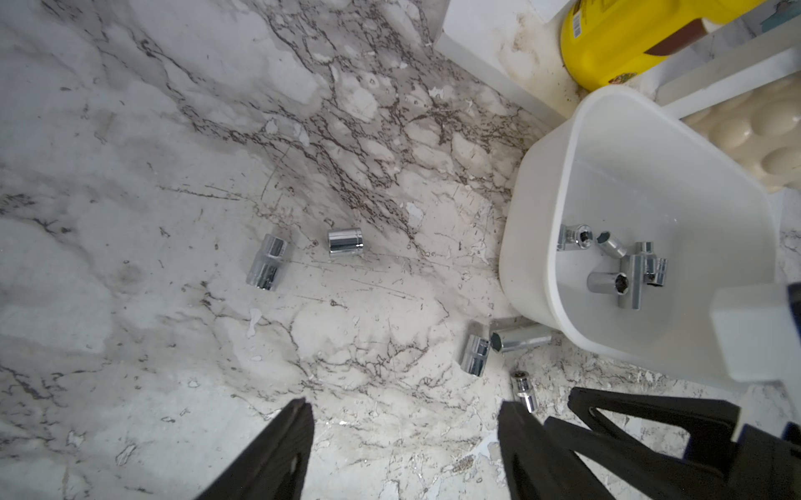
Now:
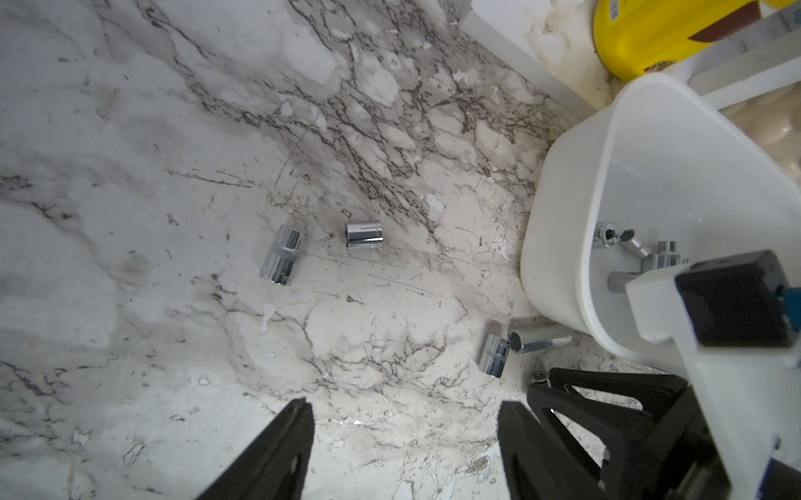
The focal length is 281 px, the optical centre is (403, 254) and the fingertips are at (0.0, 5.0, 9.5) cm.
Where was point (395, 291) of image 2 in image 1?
[378, 295]
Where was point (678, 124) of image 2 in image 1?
[641, 131]
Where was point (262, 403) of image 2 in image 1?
[250, 404]
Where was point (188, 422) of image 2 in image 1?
[178, 423]
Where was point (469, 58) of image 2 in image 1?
[444, 75]
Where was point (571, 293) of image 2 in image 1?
[542, 293]
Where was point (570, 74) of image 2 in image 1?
[539, 87]
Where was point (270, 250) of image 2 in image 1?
[256, 258]
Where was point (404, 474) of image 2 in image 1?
[389, 473]
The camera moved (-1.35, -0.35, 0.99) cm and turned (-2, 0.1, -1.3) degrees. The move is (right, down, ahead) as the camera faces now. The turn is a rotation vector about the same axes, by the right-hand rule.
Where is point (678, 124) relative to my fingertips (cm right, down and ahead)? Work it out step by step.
Match in image 1: (641, 131)
Lens distortion: small
Corrected for the turn = (641, 131) rotated by (2, -0.1, 1.3) degrees = (647, 125)
Disparity in x = 647 − 678 = -31 px
Pixels from centre = 647 − 403 = 244 px
Depth = (focal length × move right − pixels from centre × move ahead) / disparity = (281 × (-1.35) − 244 × 0.99) / (-31) = (-379.35 − 241.56) / (-31) = -620.91 / (-31) = 20.0 cm
Right of the camera ≈ 19.6 cm
Down from the camera ≈ -8.7 cm
From the fingertips = (right, down, depth) − fingertips = (19.6, -8.7, 20.0) − (0.0, 5.0, 9.5) = (19.6, -13.7, 10.5) cm
Between the fingers? no
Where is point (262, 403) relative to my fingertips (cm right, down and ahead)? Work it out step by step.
Match in image 1: (250, 404)
Lens distortion: small
Corrected for the turn = (250, 404) rotated by (2, -0.1, 1.3) degrees = (249, 388)
Disparity in y = 388 − 403 = -15 px
Pixels from centre = 388 − 254 = 134 px
Depth = (focal length × move down − pixels from centre × move ahead) / disparity = (281 × (-0.35) − 134 × 0.99) / (-15) = (-98.35 − 132.66) / (-15) = -231.01 / (-15) = 15.4 cm
Right of the camera ≈ -7.8 cm
Down from the camera ≈ 7.7 cm
From the fingertips = (right, down, depth) − fingertips = (-7.8, 7.7, 15.4) − (0.0, 5.0, 9.5) = (-7.8, 2.7, 5.9) cm
Between the fingers? no
